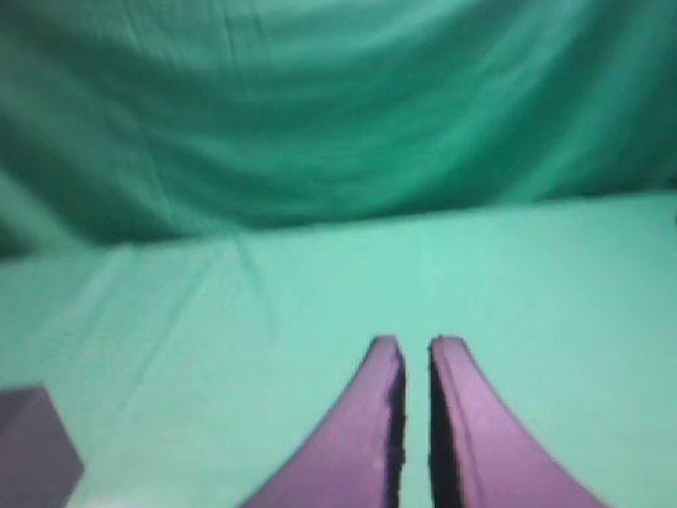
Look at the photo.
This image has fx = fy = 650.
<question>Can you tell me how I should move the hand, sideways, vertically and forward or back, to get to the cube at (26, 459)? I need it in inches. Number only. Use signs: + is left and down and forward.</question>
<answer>[8.9, 9.3, 7.9]</answer>
